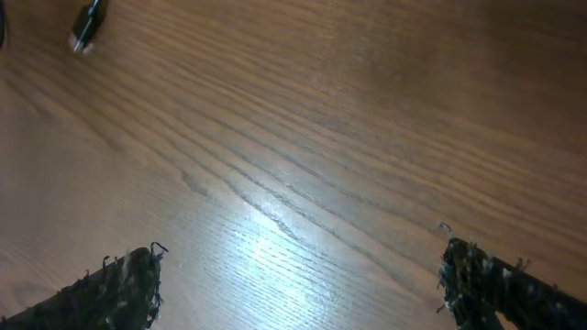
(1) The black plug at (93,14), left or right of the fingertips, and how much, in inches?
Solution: 6.4 inches to the left, more or less.
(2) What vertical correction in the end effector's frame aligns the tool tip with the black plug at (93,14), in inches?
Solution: Shift 3.2 inches up.
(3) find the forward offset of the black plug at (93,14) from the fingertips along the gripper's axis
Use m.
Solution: About 0.198 metres.
